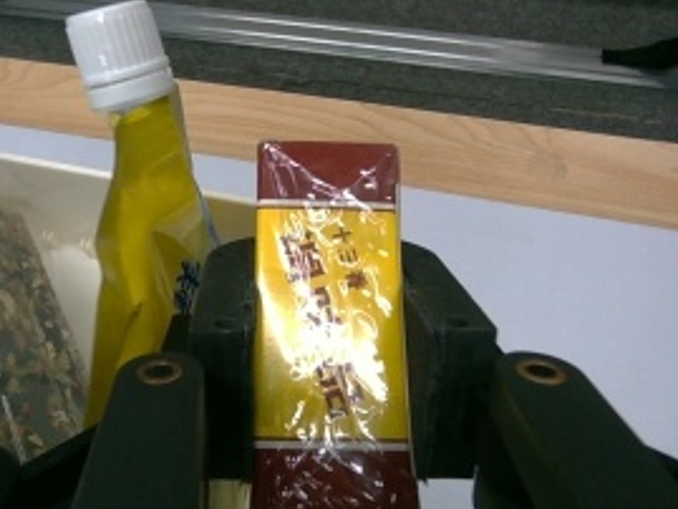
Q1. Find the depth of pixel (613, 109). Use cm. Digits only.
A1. 111.9

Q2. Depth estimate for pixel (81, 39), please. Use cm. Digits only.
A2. 11.0

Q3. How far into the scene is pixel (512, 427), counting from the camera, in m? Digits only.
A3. 0.067

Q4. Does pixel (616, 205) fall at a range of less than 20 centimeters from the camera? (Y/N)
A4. N.

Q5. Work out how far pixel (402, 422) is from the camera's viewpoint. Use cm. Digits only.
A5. 8.7

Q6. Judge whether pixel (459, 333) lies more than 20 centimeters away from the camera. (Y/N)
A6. N.

